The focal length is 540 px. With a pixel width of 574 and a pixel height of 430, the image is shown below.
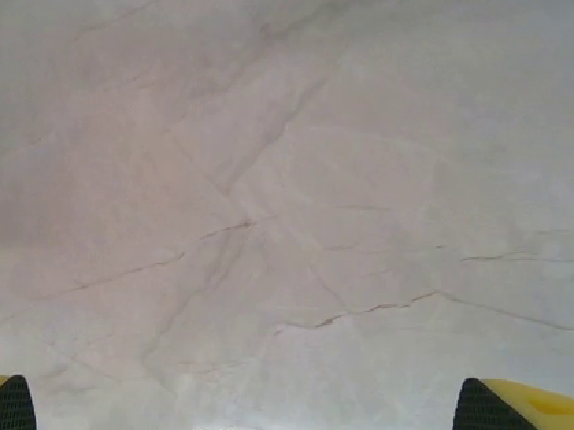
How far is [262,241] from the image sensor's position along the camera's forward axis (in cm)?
23.7

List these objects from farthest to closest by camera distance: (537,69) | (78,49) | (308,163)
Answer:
(78,49)
(308,163)
(537,69)

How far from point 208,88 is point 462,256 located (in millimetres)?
128

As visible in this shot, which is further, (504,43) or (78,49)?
(78,49)

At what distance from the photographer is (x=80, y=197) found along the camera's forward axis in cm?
26.6

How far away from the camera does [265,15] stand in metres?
0.229

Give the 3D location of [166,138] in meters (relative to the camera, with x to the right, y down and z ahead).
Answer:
(-0.057, -0.036, 0.248)

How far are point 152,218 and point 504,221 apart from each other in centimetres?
15.2

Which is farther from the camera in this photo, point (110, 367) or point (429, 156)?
point (110, 367)

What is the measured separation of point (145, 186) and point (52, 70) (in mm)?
82

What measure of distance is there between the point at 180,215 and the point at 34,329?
0.111 metres

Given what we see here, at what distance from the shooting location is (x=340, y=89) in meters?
0.221

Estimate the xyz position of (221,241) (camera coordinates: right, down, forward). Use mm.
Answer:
(-30, 12, 243)

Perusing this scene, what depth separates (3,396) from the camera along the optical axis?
0.082 m

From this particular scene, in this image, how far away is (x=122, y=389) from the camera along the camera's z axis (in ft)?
0.870

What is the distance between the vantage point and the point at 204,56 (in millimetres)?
239

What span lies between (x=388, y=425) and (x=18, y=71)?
0.821ft

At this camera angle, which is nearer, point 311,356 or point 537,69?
point 537,69

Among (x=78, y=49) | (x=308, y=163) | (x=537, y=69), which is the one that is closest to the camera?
(x=537, y=69)

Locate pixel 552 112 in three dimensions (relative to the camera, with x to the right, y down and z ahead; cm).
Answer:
(9.4, -3.6, 19.9)

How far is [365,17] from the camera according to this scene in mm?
216

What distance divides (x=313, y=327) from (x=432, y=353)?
1.91 inches

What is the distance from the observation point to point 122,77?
0.831ft
